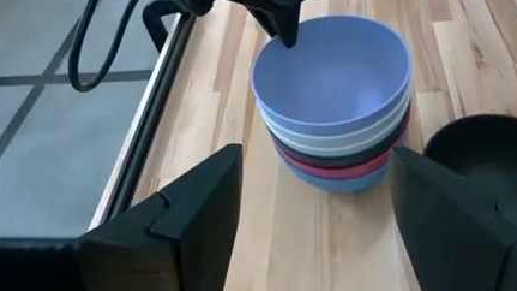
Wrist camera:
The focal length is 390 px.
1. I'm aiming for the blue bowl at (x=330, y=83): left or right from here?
Right
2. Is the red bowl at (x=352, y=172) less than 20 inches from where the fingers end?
Yes
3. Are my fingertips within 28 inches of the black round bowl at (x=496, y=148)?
Yes
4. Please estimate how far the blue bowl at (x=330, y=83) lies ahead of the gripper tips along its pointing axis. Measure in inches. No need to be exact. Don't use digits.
Twelve inches
